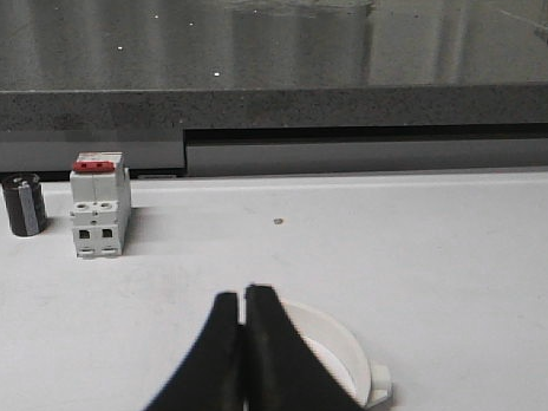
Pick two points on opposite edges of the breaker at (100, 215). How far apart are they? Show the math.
Physical span ≈ 8.2 cm
Edges: (100, 152), (100, 255)
Span in pixels = 255 - 152 = 103 px
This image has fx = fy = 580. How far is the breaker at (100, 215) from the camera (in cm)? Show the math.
Distance from the camera = focal length · physical span / span in pixels = 580 · 8.2 / 103 = 46.2 cm
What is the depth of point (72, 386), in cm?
34.6
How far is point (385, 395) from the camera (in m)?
0.321
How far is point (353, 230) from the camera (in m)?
0.496
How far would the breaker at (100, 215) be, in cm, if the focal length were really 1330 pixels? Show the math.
Distance from the camera = focal length · physical span / span in pixels = 1330 · 8.2 / 103 = 105.9 cm
